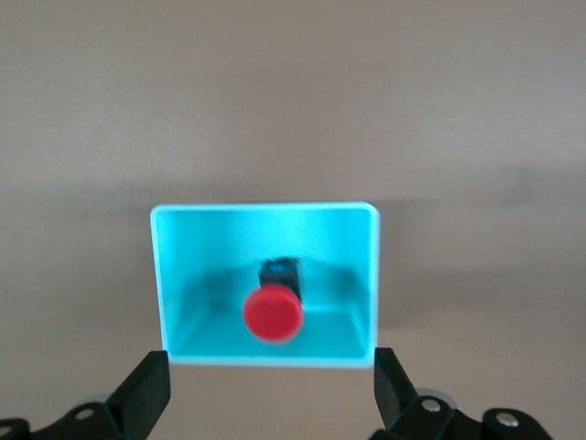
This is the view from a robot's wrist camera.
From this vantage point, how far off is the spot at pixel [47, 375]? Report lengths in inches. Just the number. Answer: 13.1
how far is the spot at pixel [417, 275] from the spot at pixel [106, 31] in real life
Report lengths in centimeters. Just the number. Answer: 31.7
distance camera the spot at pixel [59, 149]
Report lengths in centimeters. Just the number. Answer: 29.6
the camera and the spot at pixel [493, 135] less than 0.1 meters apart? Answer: Nope.
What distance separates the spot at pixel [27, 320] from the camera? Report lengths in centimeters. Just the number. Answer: 32.5
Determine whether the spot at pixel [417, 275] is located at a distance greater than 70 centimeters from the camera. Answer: Nope.
